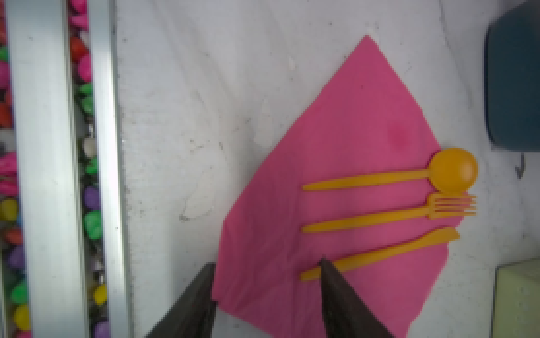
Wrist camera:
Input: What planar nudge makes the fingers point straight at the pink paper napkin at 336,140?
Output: Right 5.3 cm and up 3.9 cm.
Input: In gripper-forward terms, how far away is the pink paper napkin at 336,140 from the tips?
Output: About 7.0 cm.
